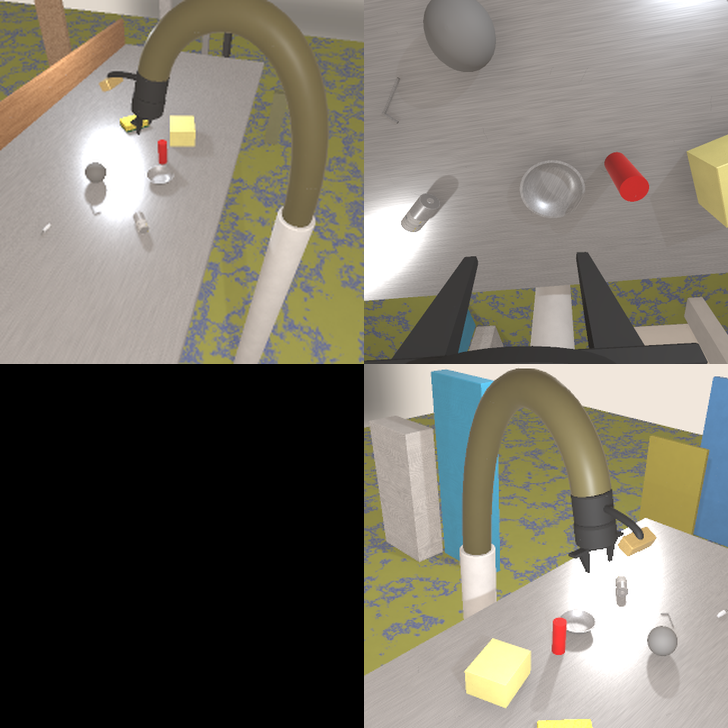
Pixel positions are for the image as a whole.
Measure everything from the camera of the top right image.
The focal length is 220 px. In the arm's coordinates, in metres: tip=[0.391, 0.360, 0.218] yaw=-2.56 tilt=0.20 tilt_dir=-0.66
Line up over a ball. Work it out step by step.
Ball: at (459, 33)
Spot straight below the gripper: (542, 162)
Offset right in the image ≈ -0.056 m
Offset up in the image ≈ 0.116 m
Image right, in the arm's axes = (cos(yaw), sin(yaw)) = (cos(-2.56), sin(-2.56)) = (-0.836, -0.549)
Image up, in the arm's axes = (-sin(yaw), cos(yaw)) = (0.549, -0.836)
Move = offset right · image right + offset up · image up = -0.056 · (-0.836, -0.549) + 0.116 · (0.549, -0.836) = (0.111, -0.066) m
New position = tip + move = (0.391, 0.360) + (0.111, -0.066) = (0.502, 0.294) m
Length of the move = √(0.111² + (-0.066)²) = 0.129 m
Lined up already (within 0.02 m)? 0.129 ≥ 0.02, so no
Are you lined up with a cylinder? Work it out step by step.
Cylinder: at (626, 177)
Spot straight below the gripper: (542, 162)
Offset right in the image ≈ 0.079 m
Offset up in the image ≈ 0.003 m
Image right, in the arm's axes = (cos(yaw), sin(yaw)) = (cos(-2.56), sin(-2.56)) = (-0.836, -0.549)
Image up, in the arm's axes = (-sin(yaw), cos(yaw)) = (0.549, -0.836)
Move = offset right · image right + offset up · image up = 0.079 · (-0.836, -0.549) + 0.003 · (0.549, -0.836) = (-0.064, -0.046) m
New position = tip + move = (0.391, 0.360) + (-0.064, -0.046) = (0.327, 0.314) m
Length of the move = √((-0.064)² + (-0.046)²) = 0.079 m
Lined up (within 0.02 m)? 0.079 ≥ 0.02, so no
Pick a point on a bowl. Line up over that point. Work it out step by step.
Bowl: at (552, 189)
Spot straight below the gripper: (542, 162)
Offset right in the image ≈ 0.011 m
Offset up in the image ≈ -0.041 m
Image right, in the arm's axes = (cos(yaw), sin(yaw)) = (cos(-2.56), sin(-2.56)) = (-0.836, -0.549)
Image up, in the arm's axes = (-sin(yaw), cos(yaw)) = (0.549, -0.836)
Move = offset right · image right + offset up · image up = 0.011 · (-0.836, -0.549) + (-0.041) · (0.549, -0.836) = (-0.032, 0.028) m
New position = tip + move = (0.391, 0.360) + (-0.032, 0.028) = (0.359, 0.388) m
Length of the move = √((-0.032)² + 0.028²) = 0.043 m
Lined up already (within 0.02 m)? 0.043 ≥ 0.02, so no
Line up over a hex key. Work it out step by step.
Hex key: at (390, 101)
Spot straight below the gripper: (542, 162)
Offset right in the image ≈ -0.164 m
Offset up in the image ≈ 0.065 m
Image right, in the arm's axes = (cos(yaw), sin(yaw)) = (cos(-2.56), sin(-2.56)) = (-0.836, -0.549)
Image up, in the arm's axes = (-sin(yaw), cos(yaw)) = (0.549, -0.836)
Move = offset right · image right + offset up · image up = -0.164 · (-0.836, -0.549) + 0.065 · (0.549, -0.836) = (0.173, 0.036) m
New position = tip + move = (0.391, 0.360) + (0.173, 0.036) = (0.564, 0.396) m
Length of the move = √(0.173² + 0.036²) = 0.177 m
Lined up already (within 0.02 m)? 0.177 ≥ 0.02, so no
